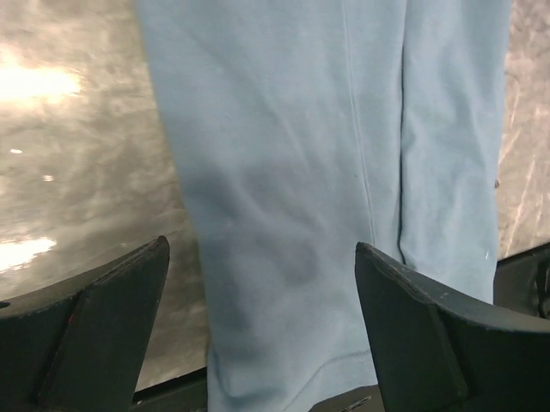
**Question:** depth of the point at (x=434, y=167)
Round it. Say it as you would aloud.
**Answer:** Twenty-five centimetres

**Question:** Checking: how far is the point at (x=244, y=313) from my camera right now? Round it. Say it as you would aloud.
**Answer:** Nineteen centimetres

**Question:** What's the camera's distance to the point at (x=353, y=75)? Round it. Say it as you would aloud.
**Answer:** Twenty-one centimetres

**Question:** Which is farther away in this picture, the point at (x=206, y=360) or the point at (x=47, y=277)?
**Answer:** The point at (x=206, y=360)

